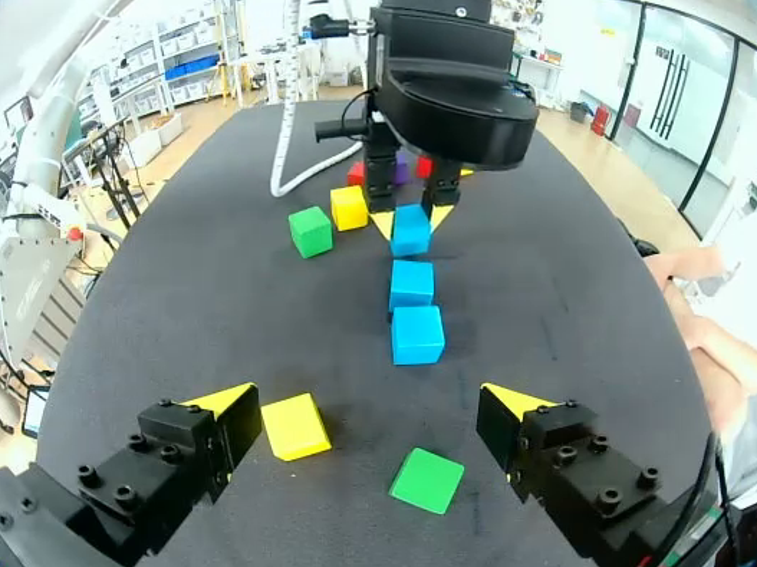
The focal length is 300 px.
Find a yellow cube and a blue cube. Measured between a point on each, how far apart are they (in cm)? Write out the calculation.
Yellow cube: at (292, 421), depth: about 14.7 cm
Blue cube: at (417, 332), depth: about 18.9 cm
Difference across the image: about 8.3 cm
Depth difference = 18.9 - 14.7 = 4.2 cm
Distance = sqrt(difference across the image^2 + depth difference^2) = sqrt(8.3^2 + 4.2^2) = 9.3 cm
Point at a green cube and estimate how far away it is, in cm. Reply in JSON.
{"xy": [425, 483], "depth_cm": 12.8}
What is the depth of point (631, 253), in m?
0.296
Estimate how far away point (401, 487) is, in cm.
12.6
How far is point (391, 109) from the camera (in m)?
0.126
